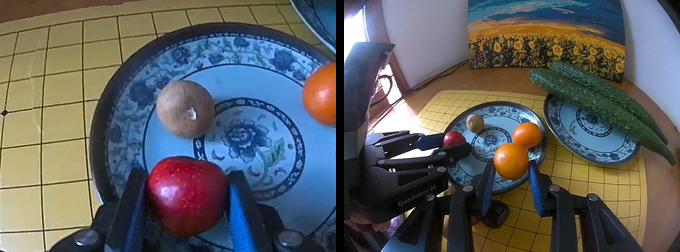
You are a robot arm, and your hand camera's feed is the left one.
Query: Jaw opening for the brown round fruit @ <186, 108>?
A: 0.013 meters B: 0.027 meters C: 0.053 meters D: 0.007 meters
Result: B: 0.027 meters
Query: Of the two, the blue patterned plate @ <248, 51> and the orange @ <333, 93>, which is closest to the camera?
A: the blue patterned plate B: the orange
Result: B: the orange
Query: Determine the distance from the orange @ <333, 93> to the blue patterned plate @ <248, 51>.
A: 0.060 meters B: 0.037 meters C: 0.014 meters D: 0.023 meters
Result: A: 0.060 meters
